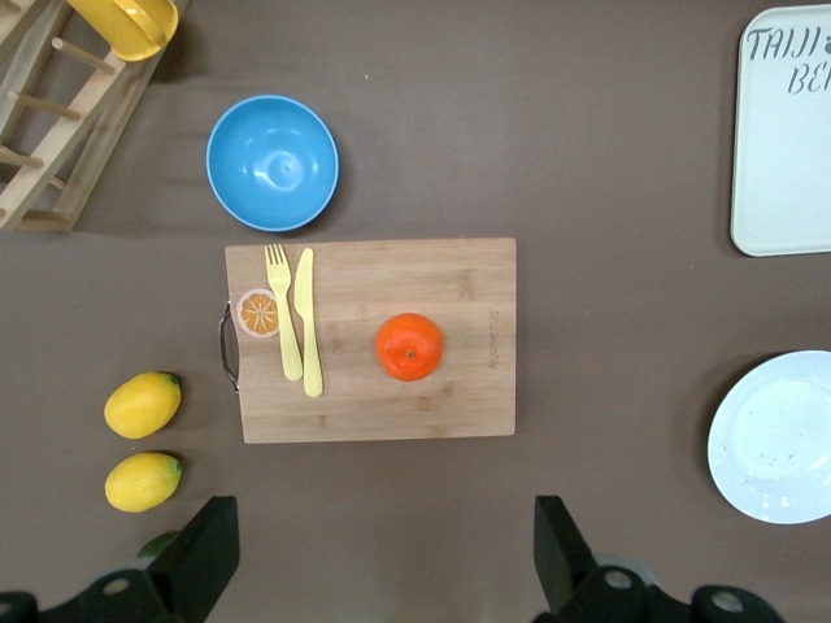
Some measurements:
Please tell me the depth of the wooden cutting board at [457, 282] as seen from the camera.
57.9 centimeters
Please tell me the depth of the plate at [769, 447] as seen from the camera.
63.3 centimeters
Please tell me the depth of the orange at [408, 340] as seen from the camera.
53.4 centimeters
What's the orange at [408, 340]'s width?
7.1 centimeters
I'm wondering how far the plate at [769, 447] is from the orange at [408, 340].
48.7 centimeters
